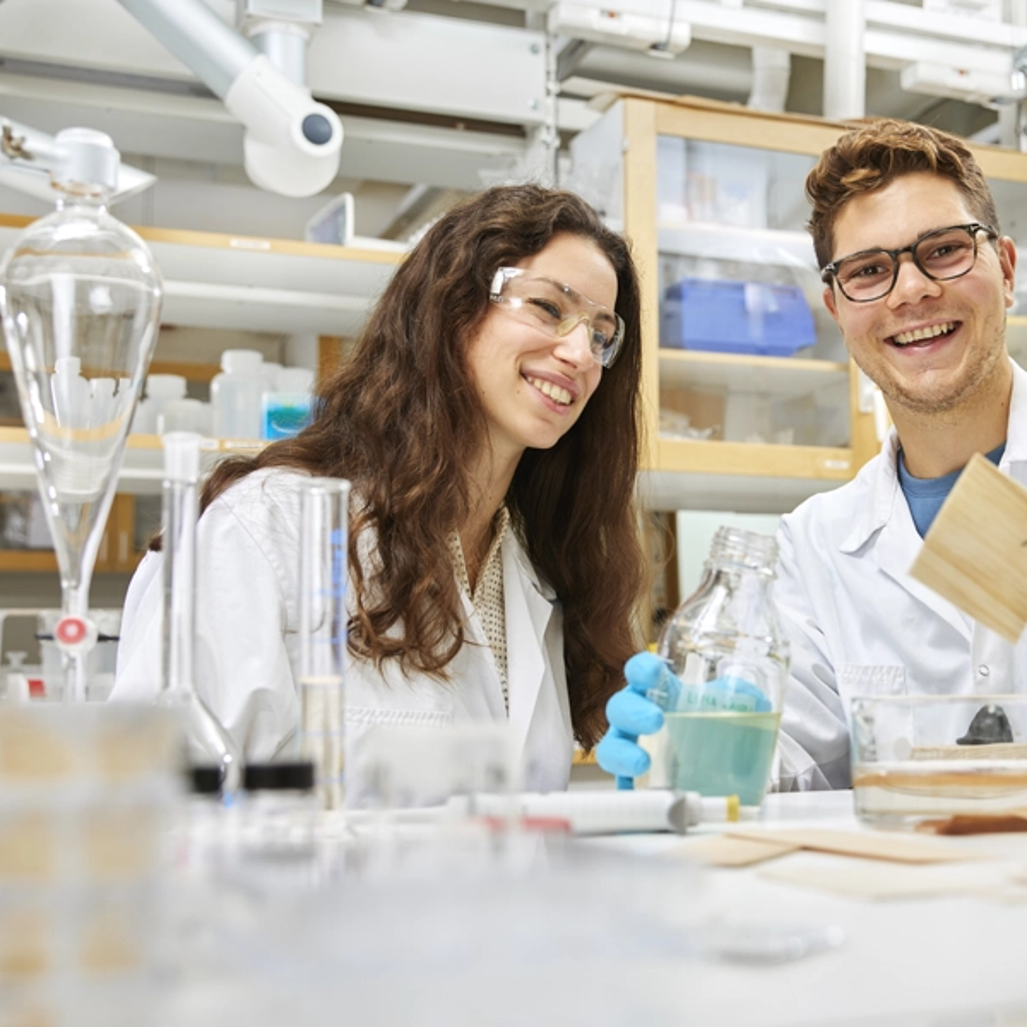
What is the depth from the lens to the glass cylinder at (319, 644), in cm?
87.1
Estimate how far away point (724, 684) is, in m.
1.153
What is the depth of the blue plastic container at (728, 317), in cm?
342.0
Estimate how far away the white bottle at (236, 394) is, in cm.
293.0
